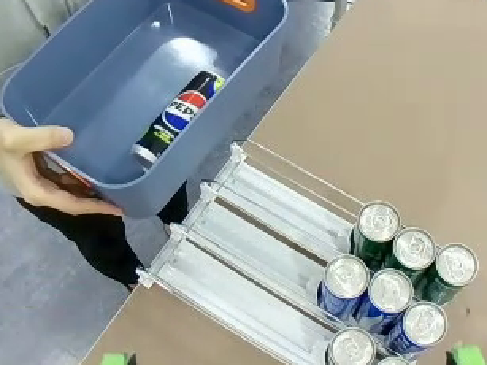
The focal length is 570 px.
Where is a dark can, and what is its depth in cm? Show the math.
Location: (378, 226)
Edges: (356, 225), (392, 241)
Apparent span = √((392 - 356)² + (241 - 225)²) = 39 px
True span ≈ 4.6 cm
Depth = focal length × true span / apparent span = 570 × 4.6 / 39 = 67.2 cm
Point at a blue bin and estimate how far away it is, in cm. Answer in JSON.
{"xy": [159, 27], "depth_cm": 67.2}
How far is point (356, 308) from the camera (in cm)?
68.1
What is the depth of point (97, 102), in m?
0.623
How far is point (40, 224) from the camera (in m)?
1.746
